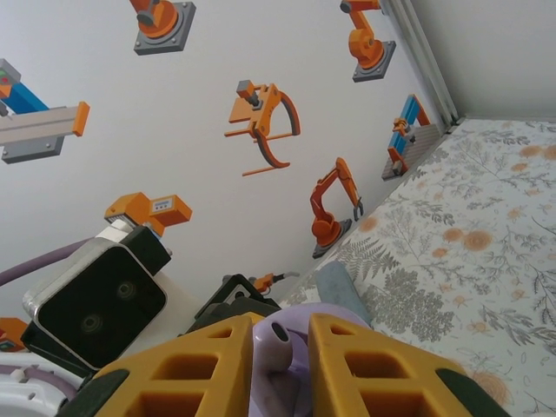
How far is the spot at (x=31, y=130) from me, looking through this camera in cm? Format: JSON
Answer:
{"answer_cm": 52.6}
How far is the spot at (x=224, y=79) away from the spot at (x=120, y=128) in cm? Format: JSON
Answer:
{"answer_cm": 20.0}
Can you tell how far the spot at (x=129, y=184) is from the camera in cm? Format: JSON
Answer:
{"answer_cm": 60.2}
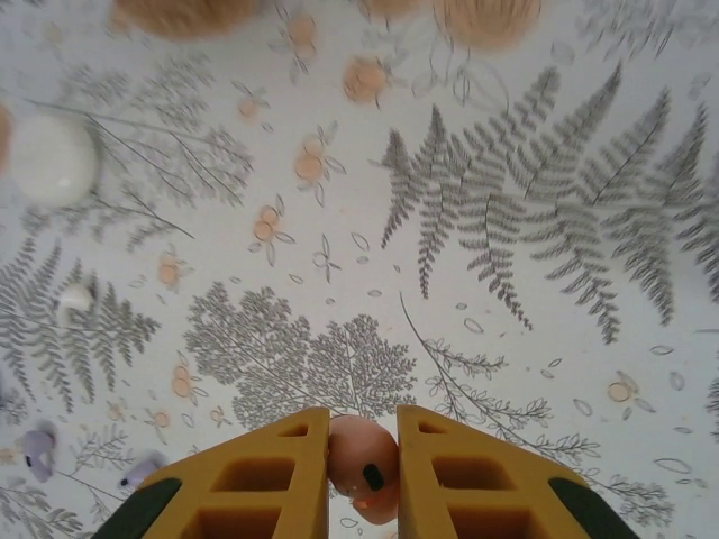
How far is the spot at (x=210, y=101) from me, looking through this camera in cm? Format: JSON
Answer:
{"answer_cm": 21.3}
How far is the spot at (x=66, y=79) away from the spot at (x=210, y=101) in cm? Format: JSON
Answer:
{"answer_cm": 9.6}
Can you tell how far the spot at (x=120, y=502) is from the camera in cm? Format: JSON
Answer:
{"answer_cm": 25.3}
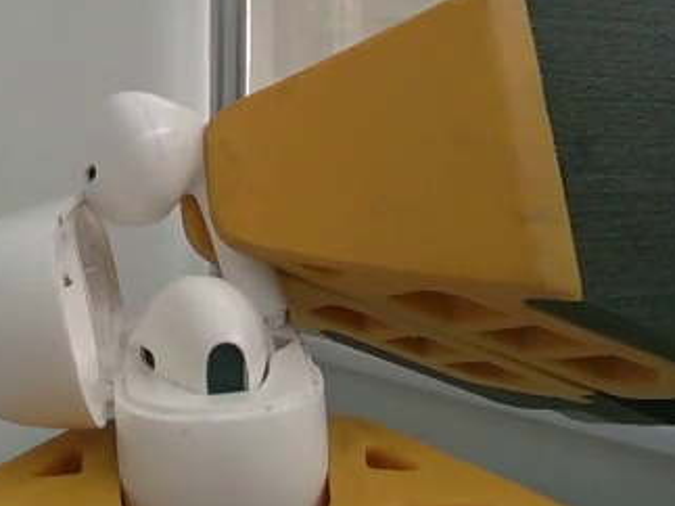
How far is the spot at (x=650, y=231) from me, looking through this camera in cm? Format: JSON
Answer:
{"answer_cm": 9.4}
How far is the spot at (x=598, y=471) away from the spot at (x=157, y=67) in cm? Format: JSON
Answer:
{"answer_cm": 60.4}
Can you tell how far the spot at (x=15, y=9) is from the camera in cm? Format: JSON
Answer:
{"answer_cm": 71.2}
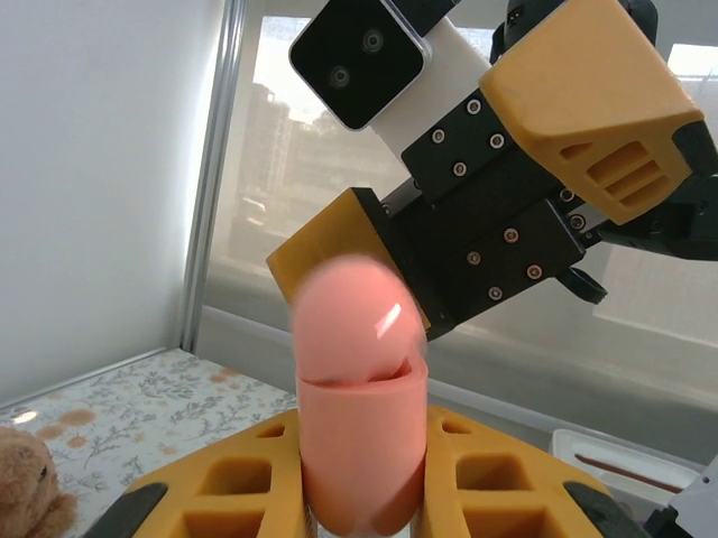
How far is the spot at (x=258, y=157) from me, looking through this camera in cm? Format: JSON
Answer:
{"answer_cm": 86.7}
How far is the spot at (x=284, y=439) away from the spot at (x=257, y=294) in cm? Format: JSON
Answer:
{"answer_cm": 85.3}
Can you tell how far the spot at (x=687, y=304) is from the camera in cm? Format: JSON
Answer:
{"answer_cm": 66.7}
